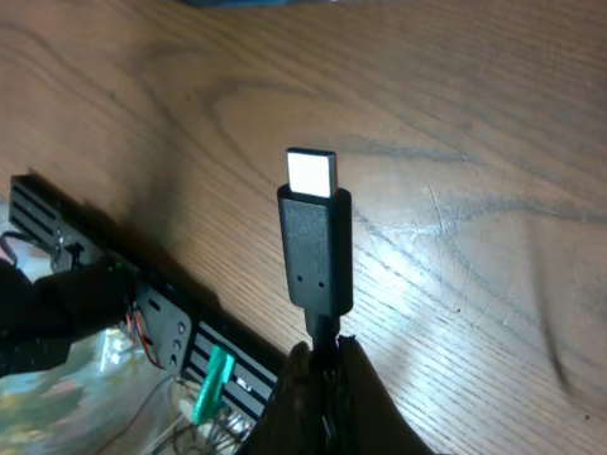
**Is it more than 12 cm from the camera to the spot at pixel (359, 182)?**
yes

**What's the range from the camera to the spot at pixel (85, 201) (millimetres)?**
440 mm

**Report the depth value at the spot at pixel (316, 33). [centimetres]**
26.8 cm

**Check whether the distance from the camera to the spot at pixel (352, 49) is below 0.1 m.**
no

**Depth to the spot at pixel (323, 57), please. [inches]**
10.6 in

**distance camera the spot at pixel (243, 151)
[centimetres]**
31.9 cm

